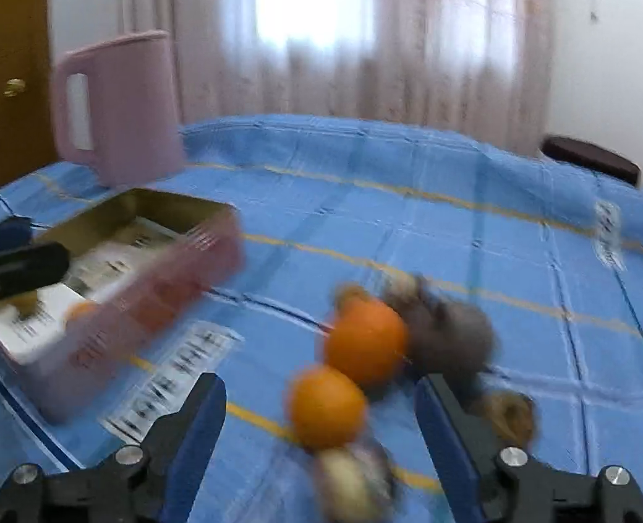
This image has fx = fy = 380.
Looking at this photo, what's the depth of the spot at column 197, row 304? Answer: ~25.4 cm.
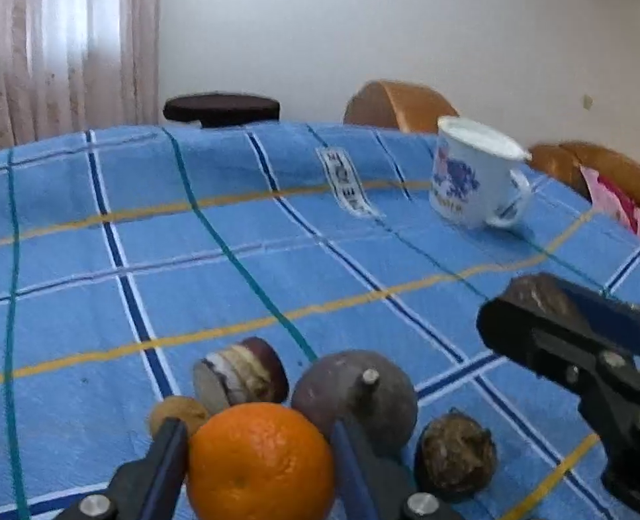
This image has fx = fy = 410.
Looking at this photo, what's the depth of the spot at column 365, row 475? Answer: ~8.4 cm.
